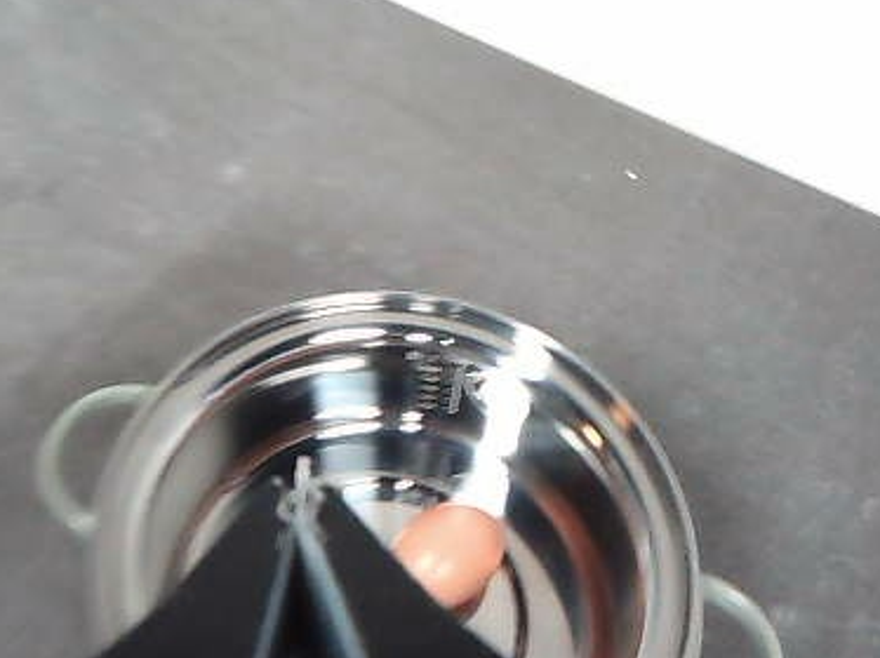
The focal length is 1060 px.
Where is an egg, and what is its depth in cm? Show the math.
Pixel: (448, 546)
Endpoints: (420, 513), (488, 581)
Apparent span = √((488 − 420)² + (581 − 513)²) = 96 px
Actual span ≈ 4.0 cm
Depth = focal length × actual span / apparent span = 1060 × 4.0 / 96 = 44.2 cm
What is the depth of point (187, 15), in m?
0.79
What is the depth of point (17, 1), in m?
0.80
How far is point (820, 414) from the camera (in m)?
0.59
